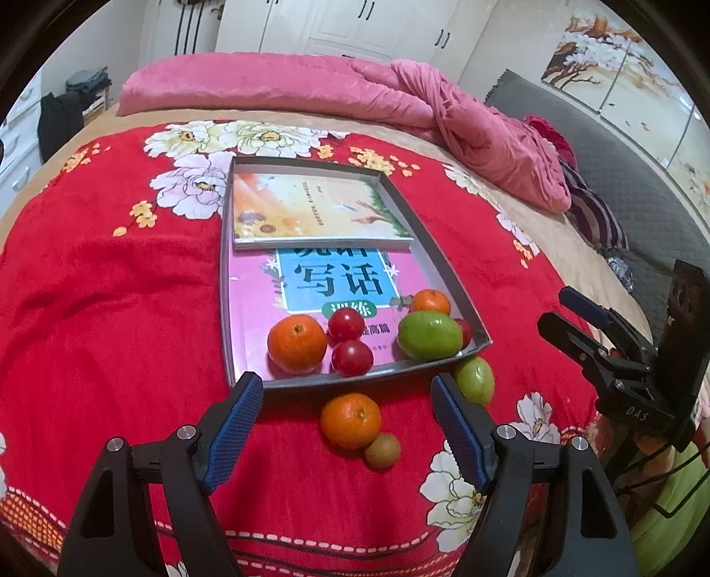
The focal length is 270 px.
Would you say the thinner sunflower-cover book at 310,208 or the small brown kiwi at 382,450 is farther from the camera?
The thinner sunflower-cover book is deeper.
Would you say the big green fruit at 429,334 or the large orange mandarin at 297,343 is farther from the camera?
The big green fruit is deeper.
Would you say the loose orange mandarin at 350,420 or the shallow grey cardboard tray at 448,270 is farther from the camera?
The shallow grey cardboard tray is deeper.
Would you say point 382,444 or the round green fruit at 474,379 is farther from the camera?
The round green fruit at 474,379 is deeper.
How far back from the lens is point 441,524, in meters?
0.153 meters, roughly.
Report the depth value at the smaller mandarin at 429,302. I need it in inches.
Somewhere near 9.4 inches.
